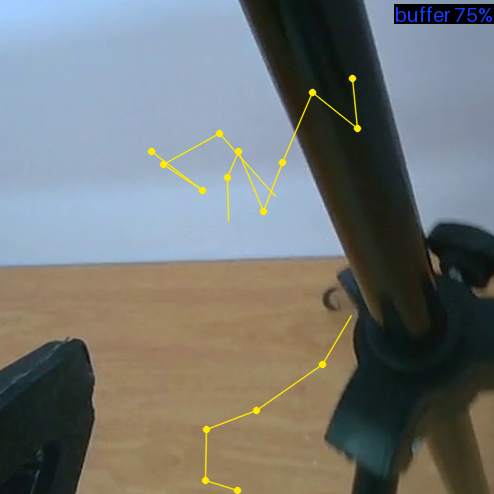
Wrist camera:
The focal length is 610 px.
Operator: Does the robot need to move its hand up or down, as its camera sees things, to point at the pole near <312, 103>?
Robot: Up.
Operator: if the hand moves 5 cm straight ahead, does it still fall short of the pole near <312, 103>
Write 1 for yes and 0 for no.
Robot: 0
